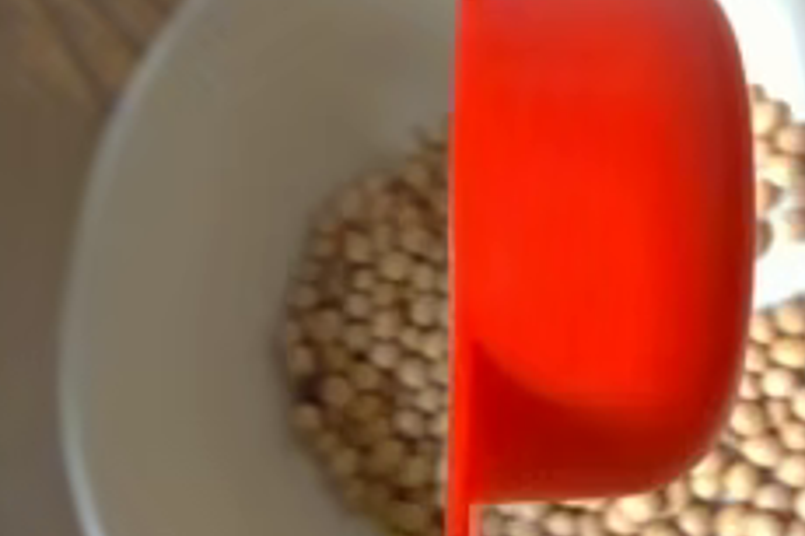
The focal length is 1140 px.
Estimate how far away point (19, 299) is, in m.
0.355
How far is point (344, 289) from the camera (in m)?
0.244
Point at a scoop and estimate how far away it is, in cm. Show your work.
Pixel: (600, 148)
Edge pixels: (448, 299), (745, 302)
Size in the image = √((745 - 448)² + (302 - 299)²) = 297 px
Real size ≈ 2.6 cm
Depth = focal length × real size / size in the image = 1140 × 2.6 / 297 = 10.0 cm
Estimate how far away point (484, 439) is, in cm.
9.6
